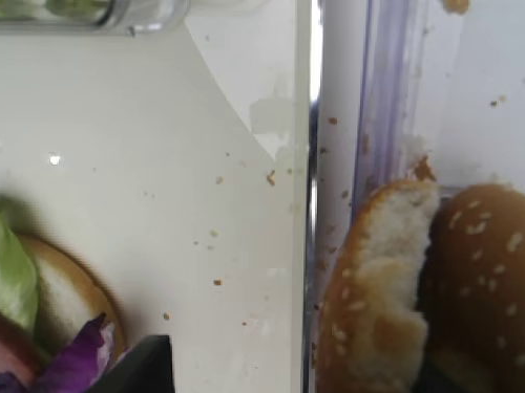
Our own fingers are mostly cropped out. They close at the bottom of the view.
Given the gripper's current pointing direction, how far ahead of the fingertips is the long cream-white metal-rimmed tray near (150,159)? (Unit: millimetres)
83 millimetres

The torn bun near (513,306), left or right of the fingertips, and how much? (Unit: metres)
0.049 metres right

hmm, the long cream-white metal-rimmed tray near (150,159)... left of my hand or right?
Left

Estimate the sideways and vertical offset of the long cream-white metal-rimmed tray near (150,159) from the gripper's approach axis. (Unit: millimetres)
45 millimetres left, 32 millimetres up

